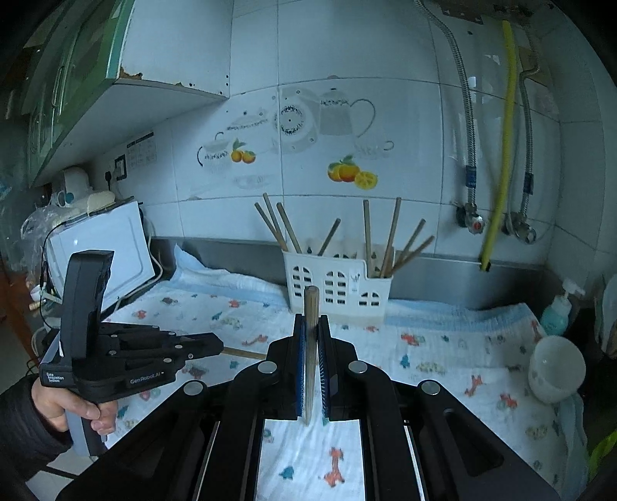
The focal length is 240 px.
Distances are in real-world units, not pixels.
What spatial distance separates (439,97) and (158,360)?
56.2 cm

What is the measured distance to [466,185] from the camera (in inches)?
14.05

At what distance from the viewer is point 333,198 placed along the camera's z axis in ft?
1.544

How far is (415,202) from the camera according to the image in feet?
1.391

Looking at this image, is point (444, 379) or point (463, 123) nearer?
point (444, 379)

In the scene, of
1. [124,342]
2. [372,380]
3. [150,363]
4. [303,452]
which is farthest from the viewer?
[303,452]

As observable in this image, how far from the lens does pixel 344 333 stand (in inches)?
16.31

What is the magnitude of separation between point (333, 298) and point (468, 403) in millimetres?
296

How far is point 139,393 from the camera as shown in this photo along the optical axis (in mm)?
266

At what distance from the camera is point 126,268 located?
0.525m

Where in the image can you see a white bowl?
[555, 372]

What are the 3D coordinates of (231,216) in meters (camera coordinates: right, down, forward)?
(-0.185, -0.112, 0.557)

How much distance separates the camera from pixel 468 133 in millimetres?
304

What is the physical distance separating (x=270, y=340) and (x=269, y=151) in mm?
382

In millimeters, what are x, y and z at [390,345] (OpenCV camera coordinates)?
(144, 144, 376)

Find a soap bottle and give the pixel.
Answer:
(557, 310)

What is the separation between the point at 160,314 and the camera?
47.0cm

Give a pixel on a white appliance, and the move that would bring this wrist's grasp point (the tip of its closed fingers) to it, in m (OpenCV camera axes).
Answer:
(122, 241), offset (-0.507, -0.094, 0.374)

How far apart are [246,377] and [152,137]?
75.3cm

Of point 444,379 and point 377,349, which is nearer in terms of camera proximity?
point 444,379
